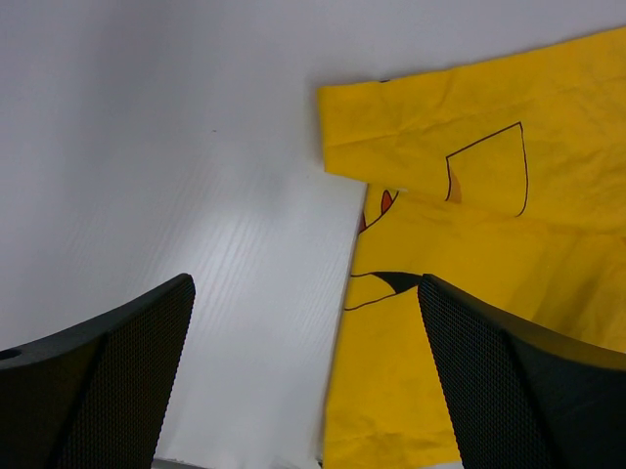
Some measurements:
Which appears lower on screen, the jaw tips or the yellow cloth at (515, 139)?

The jaw tips are lower in the picture.

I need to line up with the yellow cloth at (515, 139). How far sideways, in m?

Probably 0.190 m to the right.

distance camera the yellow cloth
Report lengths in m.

About 0.349 m from the camera.

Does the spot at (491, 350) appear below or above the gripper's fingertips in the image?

The spot at (491, 350) appears below the gripper's fingertips in the image.

